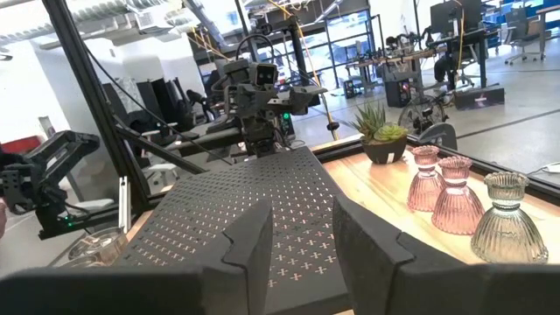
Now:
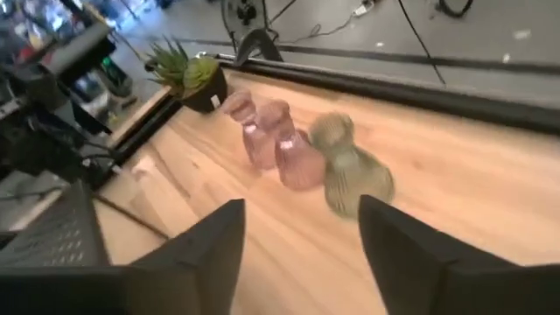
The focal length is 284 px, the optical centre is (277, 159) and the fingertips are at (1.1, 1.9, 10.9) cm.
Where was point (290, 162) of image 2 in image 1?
[449, 207]
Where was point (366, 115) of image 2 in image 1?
[538, 210]
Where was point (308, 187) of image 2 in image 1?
[456, 232]
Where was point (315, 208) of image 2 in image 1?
[458, 247]
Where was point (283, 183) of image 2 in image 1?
[433, 223]
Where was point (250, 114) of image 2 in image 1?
[430, 164]
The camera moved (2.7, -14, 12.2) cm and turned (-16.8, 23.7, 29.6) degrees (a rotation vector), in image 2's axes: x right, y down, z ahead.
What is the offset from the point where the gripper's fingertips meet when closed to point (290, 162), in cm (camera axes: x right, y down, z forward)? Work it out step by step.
Same point in image 1: (449, 207)
Lens distortion: small
Corrected for the turn = (449, 207) rotated by (16.8, -23.7, -29.6) degrees = (302, 71)
Shift in y = 71 - 162 = -91 px
Pixels from centre = 71 - 159 = -88 px
Depth = (focal length * move down - pixels from centre * move ahead) / shift = (284 * (-14) - (-88) * 12.2) / (-91) = (-3976 - (-1073.6)) / (-91) = -2902.4 / (-91) = 31.9 cm
Right of the camera = (x - centre x) * depth / focal length = (290 - 277) * 31.9 / 284 = 1.5 cm
Down from the camera = (y - centre y) * depth / focal length = (162 - 159) * 31.9 / 284 = 0.3 cm
Offset = (right, down, depth) - fingertips = (1.5, 0.3, 31.9) - (1.1, 1.9, 10.9) = (0.4, -1.6, 21.0) cm
Between the fingers? no
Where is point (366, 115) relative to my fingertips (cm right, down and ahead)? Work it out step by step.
Same point in image 1: (538, 210)
Lens distortion: small
Corrected for the turn = (538, 210) rotated by (16.8, -23.7, -29.6) degrees = (358, 42)
Shift in y = 42 - 115 = -73 px
Pixels from centre = 42 - 159 = -117 px
Depth = (focal length * move down - pixels from centre * move ahead) / shift = (284 * (-14) - (-117) * 12.2) / (-73) = (-3976 - (-1427.4)) / (-73) = -2548.6 / (-73) = 34.9 cm
Right of the camera = (x - centre x) * depth / focal length = (366 - 277) * 34.9 / 284 = 10.9 cm
Down from the camera = (y - centre y) * depth / focal length = (115 - 159) * 34.9 / 284 = -5.4 cm
Offset = (right, down, depth) - fingertips = (10.9, -5.4, 34.9) - (1.1, 1.9, 10.9) = (9.8, -7.3, 24.0) cm
Between the fingers? no
